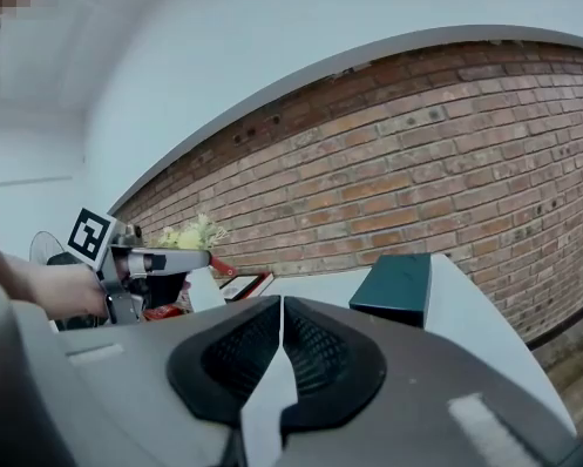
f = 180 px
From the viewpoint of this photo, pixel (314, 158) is 592 mm away.
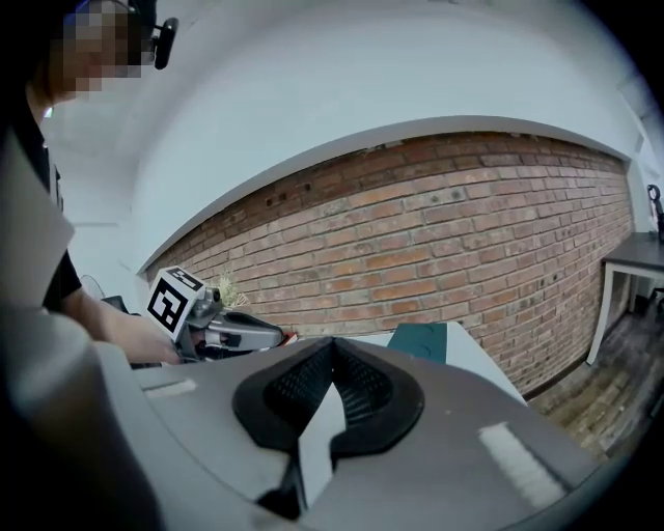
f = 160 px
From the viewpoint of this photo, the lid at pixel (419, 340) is 358 mm away.
